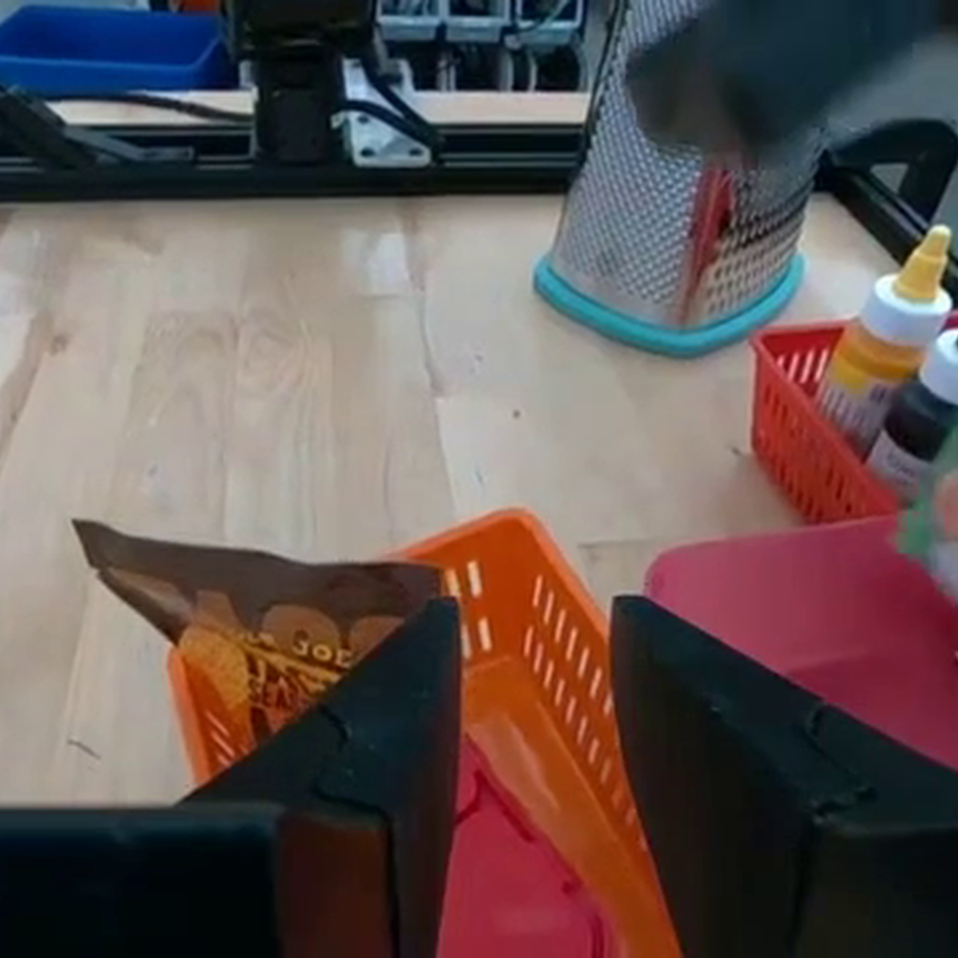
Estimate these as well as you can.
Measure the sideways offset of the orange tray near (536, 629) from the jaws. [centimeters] Approximately 1.6cm to the right.
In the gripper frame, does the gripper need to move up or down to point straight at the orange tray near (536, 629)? It's down.
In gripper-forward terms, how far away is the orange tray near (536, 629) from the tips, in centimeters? 14.2cm along the approach axis.
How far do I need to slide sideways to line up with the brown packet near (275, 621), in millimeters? Looks like 47mm to the left.
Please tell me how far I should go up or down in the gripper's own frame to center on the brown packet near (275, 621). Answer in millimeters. Move the gripper 34mm down.
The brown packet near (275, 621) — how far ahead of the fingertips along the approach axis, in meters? It's 0.062m.
